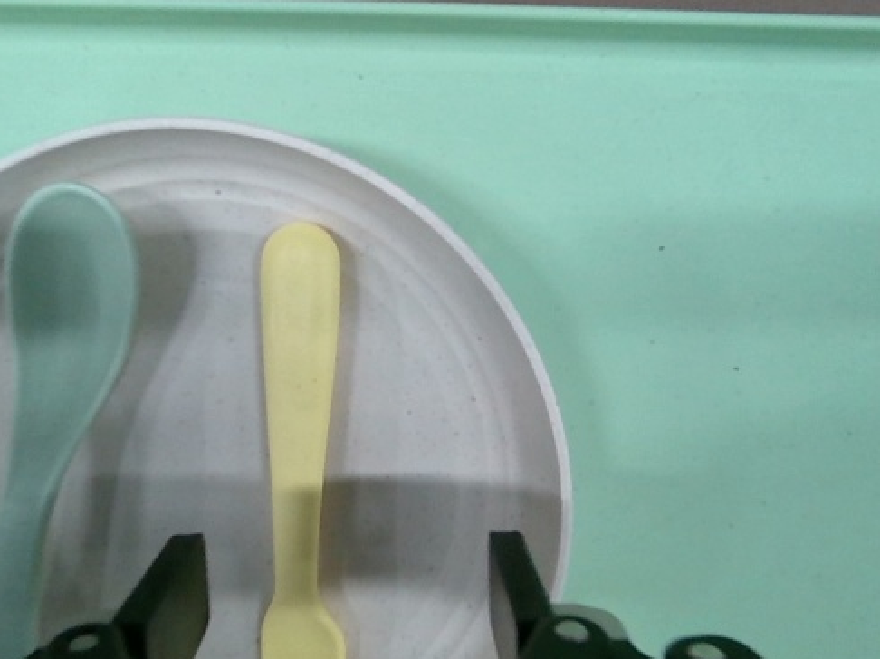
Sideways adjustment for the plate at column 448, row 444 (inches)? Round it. Right: 1 inch
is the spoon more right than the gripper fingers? No
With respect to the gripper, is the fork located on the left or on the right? Left
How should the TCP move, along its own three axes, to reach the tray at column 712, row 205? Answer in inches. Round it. Right: 4 inches, up: 3 inches, forward: 1 inch
